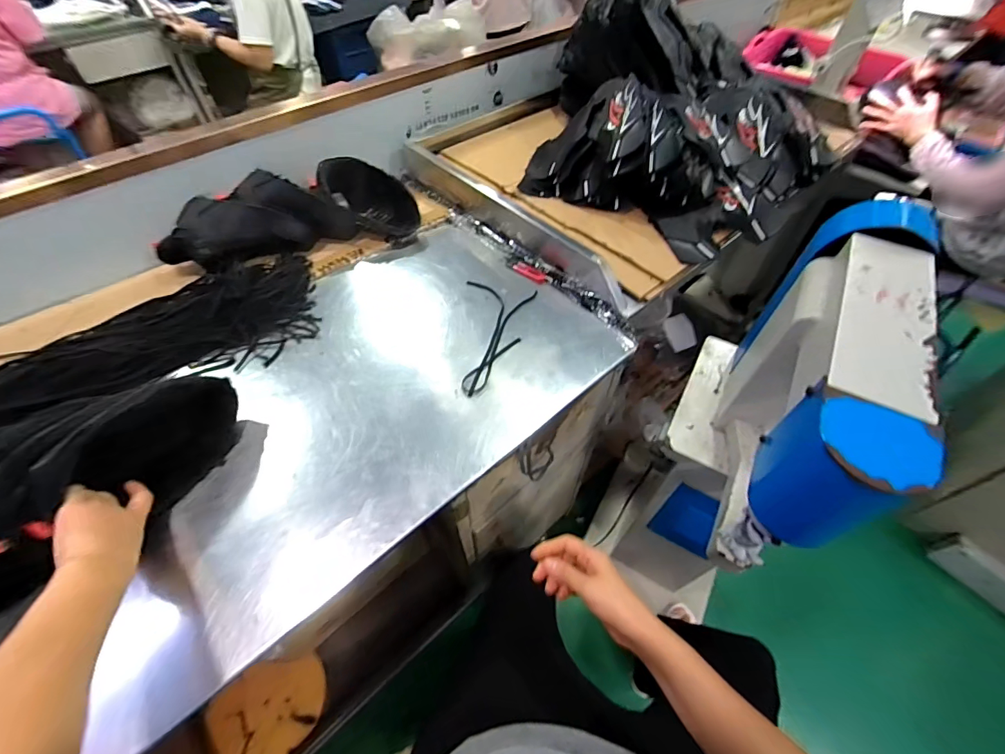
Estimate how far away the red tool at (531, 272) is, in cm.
79.0
